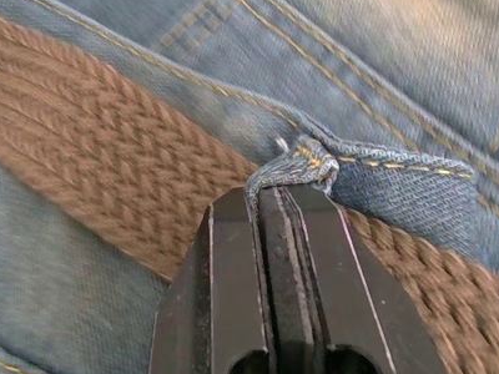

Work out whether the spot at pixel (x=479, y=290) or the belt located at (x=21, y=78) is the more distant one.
The belt located at (x=21, y=78), it's more distant.
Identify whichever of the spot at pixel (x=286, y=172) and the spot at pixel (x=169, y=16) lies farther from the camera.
My answer is the spot at pixel (x=169, y=16).
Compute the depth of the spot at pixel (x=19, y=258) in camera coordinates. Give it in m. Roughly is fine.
Roughly 0.10 metres.
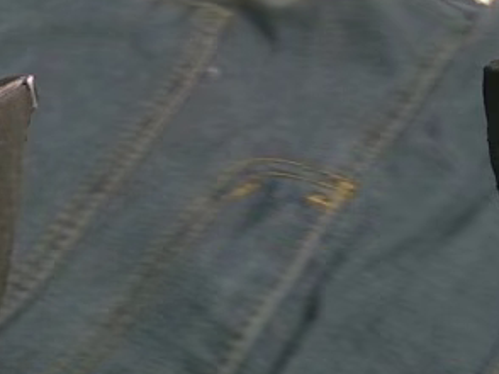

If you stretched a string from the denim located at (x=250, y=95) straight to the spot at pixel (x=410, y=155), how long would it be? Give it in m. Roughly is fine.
It comes to 0.06 metres.
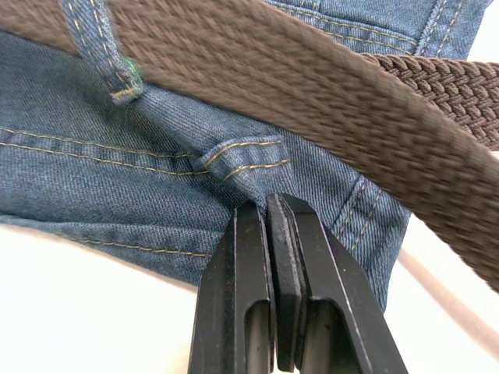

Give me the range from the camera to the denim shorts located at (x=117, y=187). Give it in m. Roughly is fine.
0.10 metres from the camera.
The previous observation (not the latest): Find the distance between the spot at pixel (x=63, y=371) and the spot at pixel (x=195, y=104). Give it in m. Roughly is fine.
Straight line: 0.11 metres.
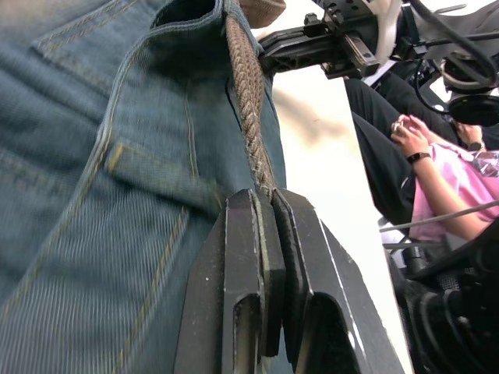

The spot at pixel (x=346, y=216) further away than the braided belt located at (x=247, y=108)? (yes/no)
yes
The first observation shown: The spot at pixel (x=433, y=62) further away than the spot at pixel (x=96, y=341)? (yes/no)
yes
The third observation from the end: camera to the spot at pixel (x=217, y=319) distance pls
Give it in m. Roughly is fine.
Its depth is about 0.20 metres.
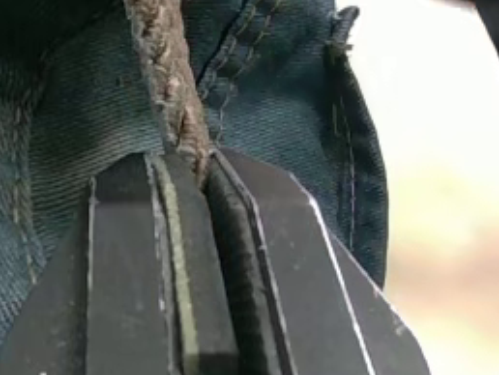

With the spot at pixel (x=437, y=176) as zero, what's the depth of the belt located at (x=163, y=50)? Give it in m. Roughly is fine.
Close to -0.13 metres.
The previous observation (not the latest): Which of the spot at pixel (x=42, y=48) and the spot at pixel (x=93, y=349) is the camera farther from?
The spot at pixel (x=42, y=48) is the more distant one.
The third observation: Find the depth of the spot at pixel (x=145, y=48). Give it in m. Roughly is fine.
Depth: 0.08 metres.
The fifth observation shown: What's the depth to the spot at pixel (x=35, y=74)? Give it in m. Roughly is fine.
Estimated at 0.12 metres.
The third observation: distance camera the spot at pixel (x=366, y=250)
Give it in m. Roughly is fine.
About 0.10 metres from the camera.
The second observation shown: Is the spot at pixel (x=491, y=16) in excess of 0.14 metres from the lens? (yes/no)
yes
